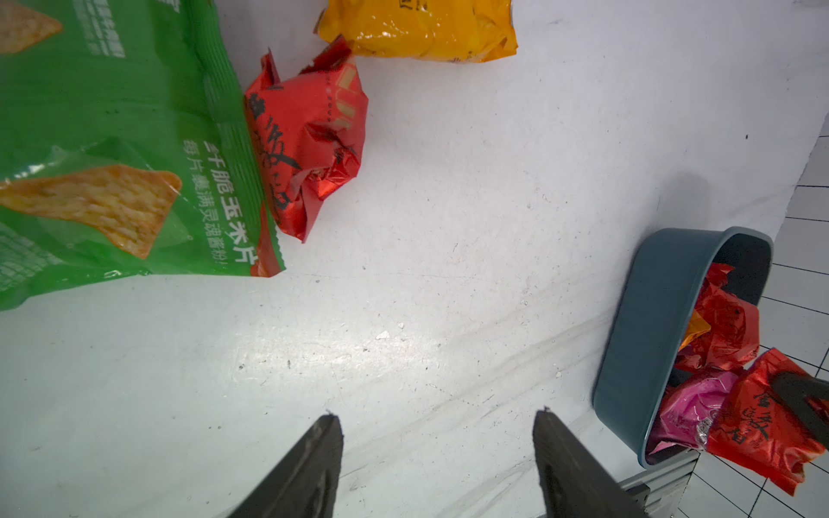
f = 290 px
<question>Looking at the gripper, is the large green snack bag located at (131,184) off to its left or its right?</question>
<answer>left</answer>
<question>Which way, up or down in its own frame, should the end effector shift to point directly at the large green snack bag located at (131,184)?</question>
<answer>up</answer>
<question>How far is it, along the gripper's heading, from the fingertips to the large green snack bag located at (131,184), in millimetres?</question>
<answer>~34mm</answer>
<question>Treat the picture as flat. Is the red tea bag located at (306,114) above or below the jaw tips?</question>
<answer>above</answer>
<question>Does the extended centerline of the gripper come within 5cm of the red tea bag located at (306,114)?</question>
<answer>no</answer>
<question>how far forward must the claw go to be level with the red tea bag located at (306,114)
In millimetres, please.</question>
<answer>~60mm</answer>
